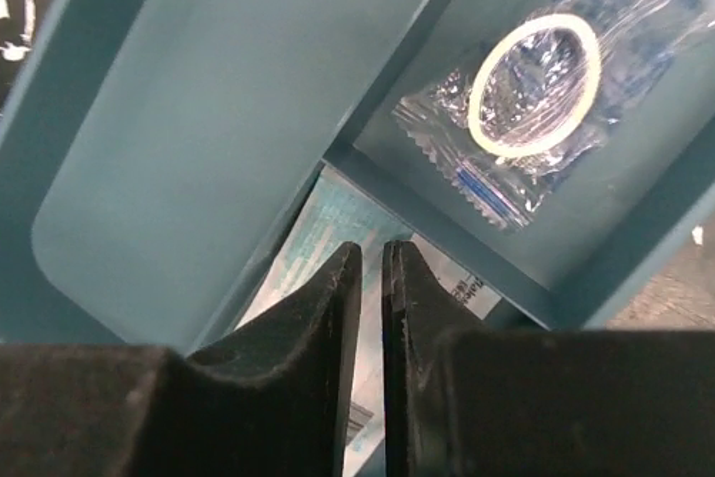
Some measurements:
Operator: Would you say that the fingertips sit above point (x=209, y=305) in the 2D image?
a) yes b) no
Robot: a)
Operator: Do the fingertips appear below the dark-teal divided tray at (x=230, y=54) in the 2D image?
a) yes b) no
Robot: a)
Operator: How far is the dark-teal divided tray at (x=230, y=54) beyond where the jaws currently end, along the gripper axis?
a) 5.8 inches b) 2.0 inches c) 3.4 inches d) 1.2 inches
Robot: b)
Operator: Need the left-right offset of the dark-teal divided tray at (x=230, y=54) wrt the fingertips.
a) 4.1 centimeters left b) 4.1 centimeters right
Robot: a)
